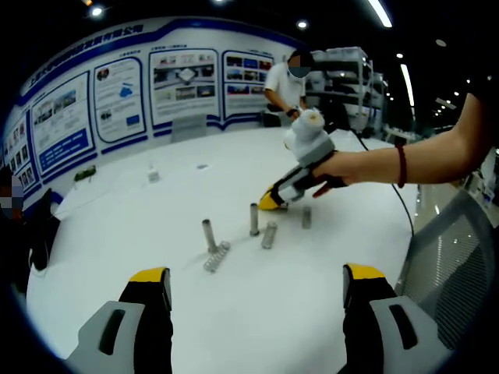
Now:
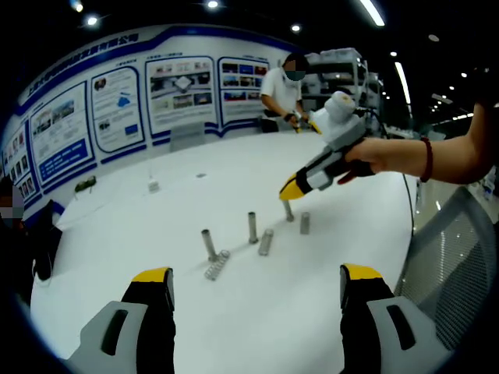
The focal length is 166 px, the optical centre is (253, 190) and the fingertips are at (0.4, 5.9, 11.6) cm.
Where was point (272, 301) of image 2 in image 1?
[273, 295]
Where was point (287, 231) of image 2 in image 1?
[289, 224]
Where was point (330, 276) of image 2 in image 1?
[331, 272]
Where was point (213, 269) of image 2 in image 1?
[213, 261]
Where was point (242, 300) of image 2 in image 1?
[243, 293]
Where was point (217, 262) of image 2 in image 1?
[217, 253]
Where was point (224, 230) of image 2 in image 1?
[225, 220]
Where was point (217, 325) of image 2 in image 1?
[216, 319]
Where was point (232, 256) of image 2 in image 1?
[233, 248]
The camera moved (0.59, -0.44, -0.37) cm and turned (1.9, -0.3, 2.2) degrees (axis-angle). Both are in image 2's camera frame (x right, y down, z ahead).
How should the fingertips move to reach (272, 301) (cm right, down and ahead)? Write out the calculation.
Match in image 1: (273, 295)
Lens distortion: too large to triangulate
Depth by eye ~ 17.2 cm
Right of the camera ~ 2.4 cm
Down from the camera ~ 13.7 cm
Offset = (right, down, depth) - fingertips = (2.4, 13.7, 17.2) - (0.4, 5.9, 11.6) = (2.0, 7.8, 5.6) cm
Between the fingers? no
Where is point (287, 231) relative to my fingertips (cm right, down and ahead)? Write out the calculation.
Match in image 1: (289, 224)
Lens distortion: small
Without the rotation = (289, 224) rotated by (-1.9, 0.3, -2.2) degrees = (292, 228)
Parallax in x = 292 - 287 = 5 px, too small to triangulate
Depth by eye ~ 29.1 cm
Right of the camera ~ 6.2 cm
Down from the camera ~ 7.3 cm
Offset = (right, down, depth) - fingertips = (6.2, 7.3, 29.1) - (0.4, 5.9, 11.6) = (5.8, 1.4, 17.5) cm
Between the fingers? no
